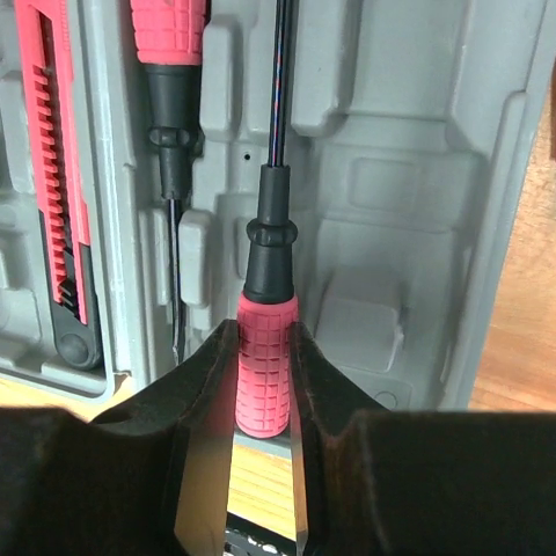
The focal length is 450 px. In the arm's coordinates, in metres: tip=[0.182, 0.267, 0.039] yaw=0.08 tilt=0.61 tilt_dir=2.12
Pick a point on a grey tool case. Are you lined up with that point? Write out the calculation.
Grey tool case: at (419, 93)
Going straight down, the gripper lands at: (264, 334)
Offset right in the picture: about 0.042 m
Offset up in the picture: about 0.075 m
Picture right, in the arm's axes = (cos(yaw), sin(yaw)) = (cos(0.08), sin(0.08)) = (0.997, 0.080)
Picture up, in the arm's axes = (-sin(yaw), cos(yaw)) = (-0.080, 0.997)
Move = offset right * picture right + offset up * picture up = 0.042 * (0.997, 0.080) + 0.075 * (-0.080, 0.997) = (0.036, 0.078) m
Goal = tip + move = (0.182, 0.267) + (0.036, 0.078) = (0.218, 0.345) m
Length of the move = sqrt(0.036^2 + 0.078^2) = 0.086 m
Lined up (within 0.02 m)? 0.086 >= 0.02, so no
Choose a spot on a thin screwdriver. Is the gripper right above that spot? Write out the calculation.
Thin screwdriver: at (169, 26)
Going straight down, the gripper lands at: (264, 334)
Offset right in the picture: about -0.029 m
Offset up in the picture: about 0.094 m
Picture right, in the arm's axes = (cos(yaw), sin(yaw)) = (cos(0.08), sin(0.08)) = (0.997, 0.080)
Picture up, in the arm's axes = (-sin(yaw), cos(yaw)) = (-0.080, 0.997)
Move = offset right * picture right + offset up * picture up = -0.029 * (0.997, 0.080) + 0.094 * (-0.080, 0.997) = (-0.036, 0.091) m
Goal = tip + move = (0.182, 0.267) + (-0.036, 0.091) = (0.146, 0.358) m
Length of the move = sqrt((-0.036)^2 + 0.091^2) = 0.098 m
Lined up (within 0.02 m)? 0.098 >= 0.02, so no
